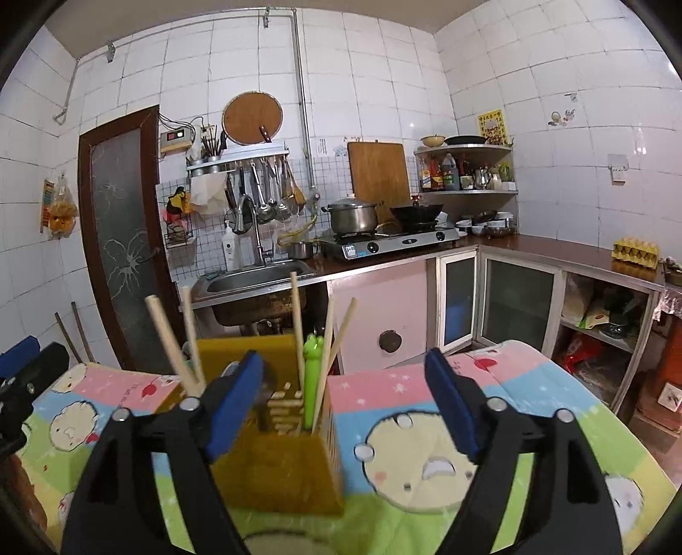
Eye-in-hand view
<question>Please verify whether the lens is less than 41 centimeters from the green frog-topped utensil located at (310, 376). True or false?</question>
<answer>True.</answer>
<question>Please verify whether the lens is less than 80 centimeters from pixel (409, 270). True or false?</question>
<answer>False.</answer>
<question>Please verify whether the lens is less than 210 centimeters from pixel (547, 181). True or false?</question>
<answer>True.</answer>
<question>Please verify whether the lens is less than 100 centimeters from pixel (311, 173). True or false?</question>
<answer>False.</answer>
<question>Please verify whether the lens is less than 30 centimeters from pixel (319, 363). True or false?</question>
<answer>True.</answer>
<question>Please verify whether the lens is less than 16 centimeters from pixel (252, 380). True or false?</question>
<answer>True.</answer>
